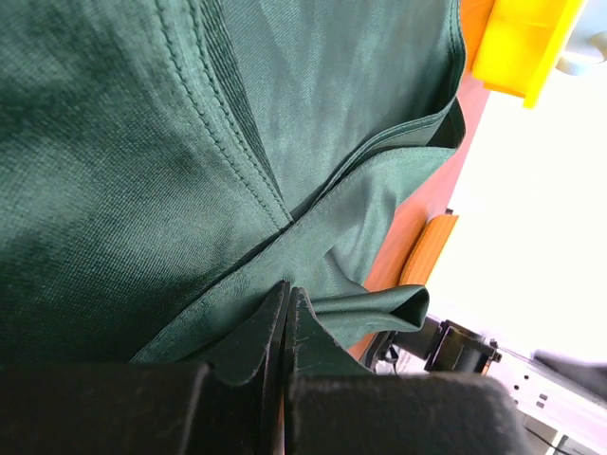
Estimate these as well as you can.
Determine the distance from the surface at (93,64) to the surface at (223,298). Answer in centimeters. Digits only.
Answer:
6.9
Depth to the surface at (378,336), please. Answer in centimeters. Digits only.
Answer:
49.9
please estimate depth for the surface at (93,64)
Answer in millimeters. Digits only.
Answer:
58
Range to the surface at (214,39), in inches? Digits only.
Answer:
2.9
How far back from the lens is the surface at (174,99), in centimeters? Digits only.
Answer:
7.1
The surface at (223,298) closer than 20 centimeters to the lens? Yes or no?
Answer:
Yes
